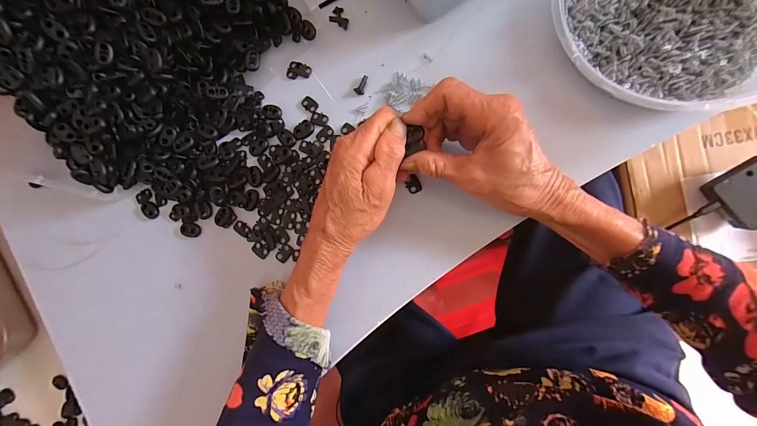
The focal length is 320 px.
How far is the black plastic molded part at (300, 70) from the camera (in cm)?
33.3
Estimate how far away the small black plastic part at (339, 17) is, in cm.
32.6
